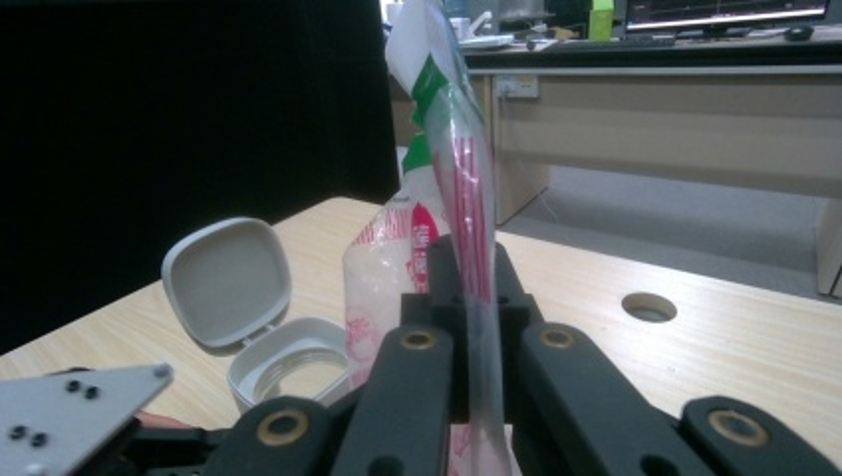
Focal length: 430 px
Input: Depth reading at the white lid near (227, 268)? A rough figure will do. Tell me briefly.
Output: Somewhere near 27 cm.
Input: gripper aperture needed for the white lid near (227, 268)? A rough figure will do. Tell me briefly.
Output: Roughly 7 cm.
